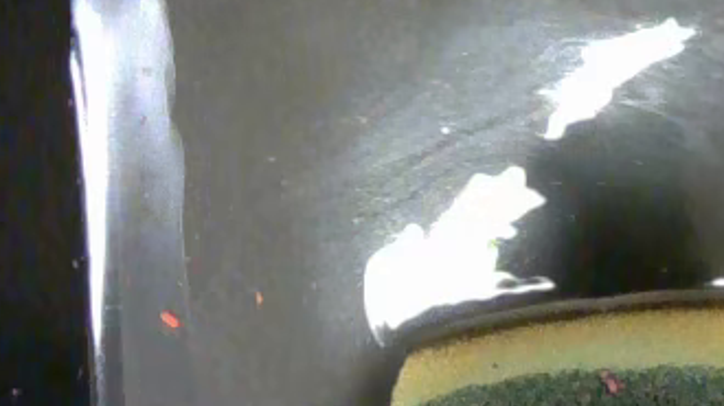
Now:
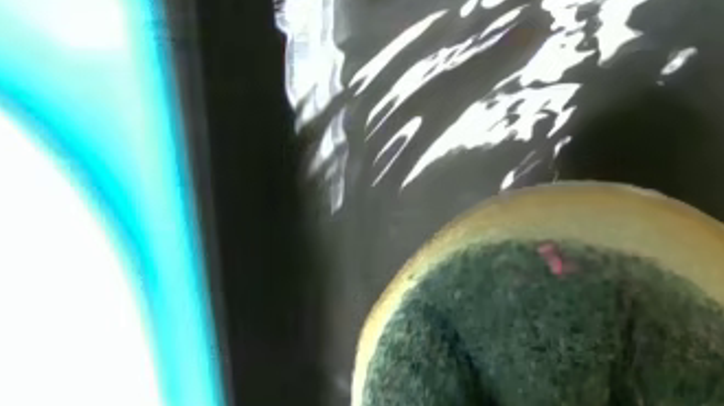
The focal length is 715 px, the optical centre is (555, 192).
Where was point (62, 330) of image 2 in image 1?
out of view
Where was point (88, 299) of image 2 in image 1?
out of view
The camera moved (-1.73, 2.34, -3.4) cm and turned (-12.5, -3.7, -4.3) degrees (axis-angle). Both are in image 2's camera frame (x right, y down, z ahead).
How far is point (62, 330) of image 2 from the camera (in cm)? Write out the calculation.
Same point in image 1: out of view, so can't triangulate
Depth ≈ 18.6 cm
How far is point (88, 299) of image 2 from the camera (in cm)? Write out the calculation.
Same point in image 1: out of view, so can't triangulate
Depth ≈ 18.3 cm
